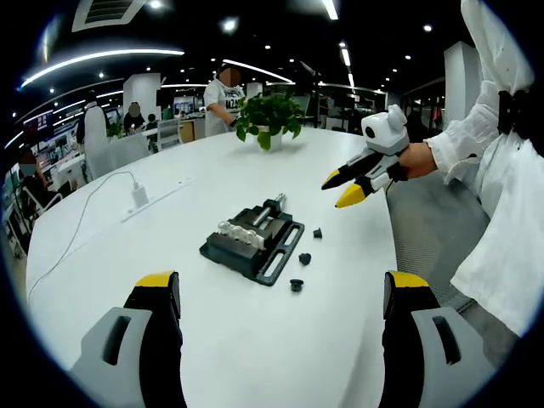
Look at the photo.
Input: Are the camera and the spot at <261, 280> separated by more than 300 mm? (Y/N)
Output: N.
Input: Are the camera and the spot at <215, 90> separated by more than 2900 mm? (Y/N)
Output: N.
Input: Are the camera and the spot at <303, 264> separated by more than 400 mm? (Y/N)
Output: N.
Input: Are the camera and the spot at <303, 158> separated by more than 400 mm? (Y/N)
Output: Y.
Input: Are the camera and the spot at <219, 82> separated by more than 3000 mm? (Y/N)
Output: N.
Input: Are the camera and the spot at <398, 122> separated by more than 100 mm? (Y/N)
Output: Y.
